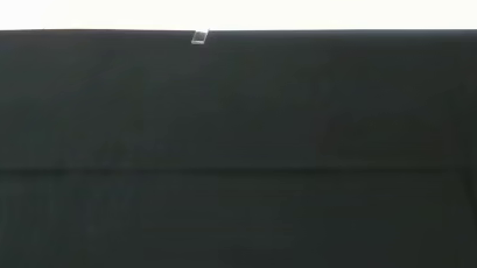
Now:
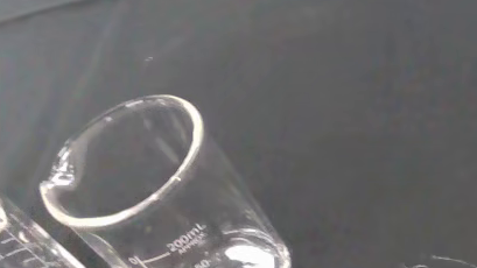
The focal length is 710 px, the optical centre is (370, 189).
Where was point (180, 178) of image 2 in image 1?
out of view
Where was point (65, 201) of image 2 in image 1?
out of view
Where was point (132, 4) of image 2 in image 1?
[74, 183]
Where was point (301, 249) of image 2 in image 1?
out of view
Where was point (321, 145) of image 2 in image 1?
out of view
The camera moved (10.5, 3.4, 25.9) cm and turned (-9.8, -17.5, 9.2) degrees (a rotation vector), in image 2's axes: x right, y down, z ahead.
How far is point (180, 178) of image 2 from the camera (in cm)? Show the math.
In image 1: out of view, so can't triangulate
Estimated depth ≈ 26.0 cm
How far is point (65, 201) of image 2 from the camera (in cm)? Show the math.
In image 1: out of view, so can't triangulate
Estimated depth ≈ 28.8 cm
